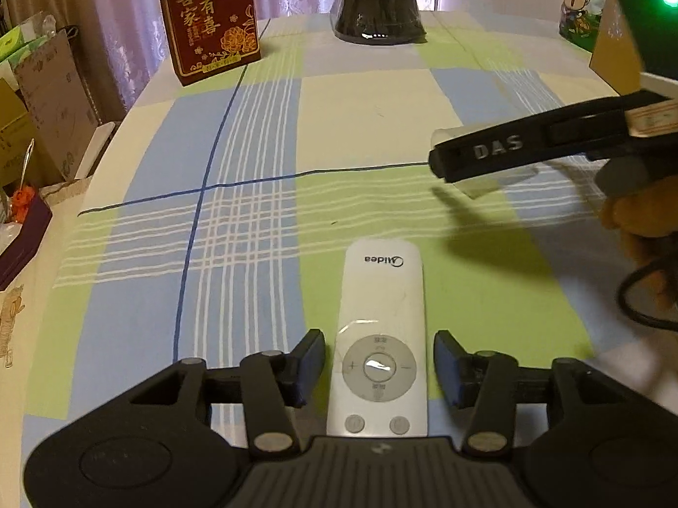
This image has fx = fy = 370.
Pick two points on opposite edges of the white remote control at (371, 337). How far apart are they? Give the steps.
Physical size ~ 3.9 cm
Opposite edges: (336, 337), (425, 337)
Size in the image = 425 - 336 = 89 px
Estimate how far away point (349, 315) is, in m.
0.162
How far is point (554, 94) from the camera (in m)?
0.362
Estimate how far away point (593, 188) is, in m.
0.257
